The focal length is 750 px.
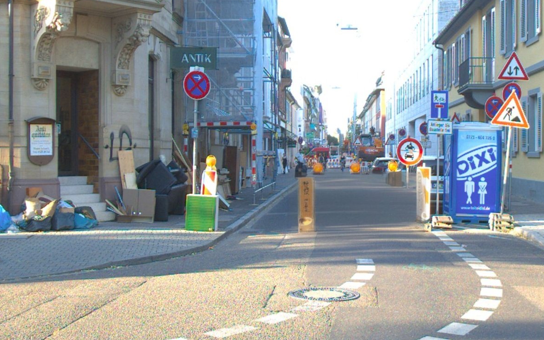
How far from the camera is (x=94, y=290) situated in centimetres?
878

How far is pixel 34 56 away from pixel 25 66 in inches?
10.7

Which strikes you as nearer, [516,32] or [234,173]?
[516,32]

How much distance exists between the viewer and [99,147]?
17.2 metres

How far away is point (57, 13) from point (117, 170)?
3.75m

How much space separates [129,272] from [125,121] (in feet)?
25.5

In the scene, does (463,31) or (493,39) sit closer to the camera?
(493,39)

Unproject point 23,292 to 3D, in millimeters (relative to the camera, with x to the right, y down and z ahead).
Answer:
(-2875, 1346, 8894)

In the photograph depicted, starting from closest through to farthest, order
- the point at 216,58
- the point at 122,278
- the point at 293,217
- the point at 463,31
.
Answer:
1. the point at 122,278
2. the point at 293,217
3. the point at 216,58
4. the point at 463,31

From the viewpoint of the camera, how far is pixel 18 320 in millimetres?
7124

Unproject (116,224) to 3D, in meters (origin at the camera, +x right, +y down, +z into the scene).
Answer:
(-3.36, 1.11, 16.41)

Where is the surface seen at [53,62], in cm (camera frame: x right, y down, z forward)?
(-460, -217, 1602)

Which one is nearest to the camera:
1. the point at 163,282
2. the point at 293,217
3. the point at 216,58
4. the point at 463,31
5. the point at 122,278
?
the point at 163,282

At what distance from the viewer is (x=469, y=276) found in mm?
9722

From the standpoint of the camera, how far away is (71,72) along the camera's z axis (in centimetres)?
1749

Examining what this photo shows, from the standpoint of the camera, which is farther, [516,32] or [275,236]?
[516,32]

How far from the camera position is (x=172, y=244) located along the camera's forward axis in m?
13.1

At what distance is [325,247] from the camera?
41.3ft

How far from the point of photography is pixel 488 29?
31.5m

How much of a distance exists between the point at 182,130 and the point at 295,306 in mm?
16568

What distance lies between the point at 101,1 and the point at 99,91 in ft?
7.49

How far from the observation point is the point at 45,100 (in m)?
16.1

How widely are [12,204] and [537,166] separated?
15897mm
